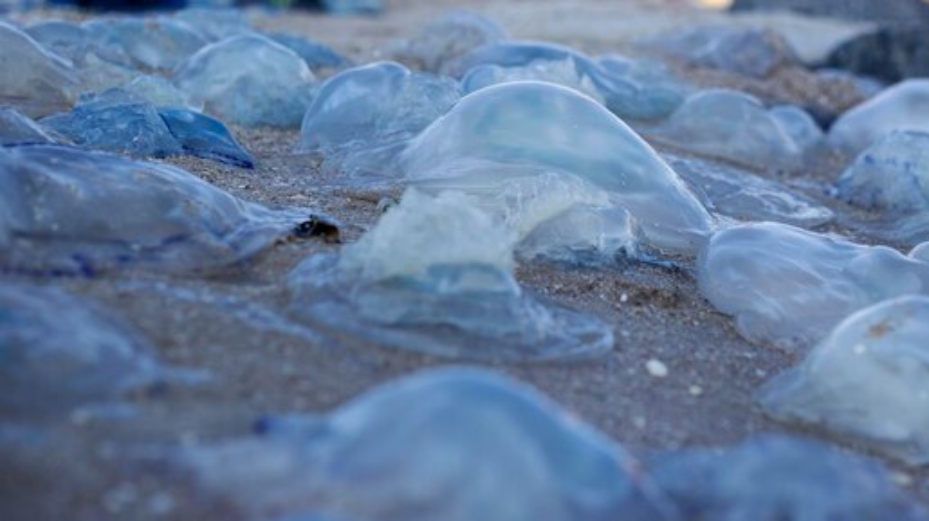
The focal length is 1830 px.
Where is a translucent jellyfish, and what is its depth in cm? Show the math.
Position in the image: (442, 287)
Endpoints: (305, 262), (608, 330)
Apparent size = sqrt((608 - 305)**2 + (330 - 262)**2) = 311 px
Real size ~ 24.9 cm
Depth = focal length * real size / apparent size = 1830 * 24.9 / 311 = 146.5 cm
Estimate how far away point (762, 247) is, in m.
1.574
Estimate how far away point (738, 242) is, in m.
1.579
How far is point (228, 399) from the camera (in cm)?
138.3
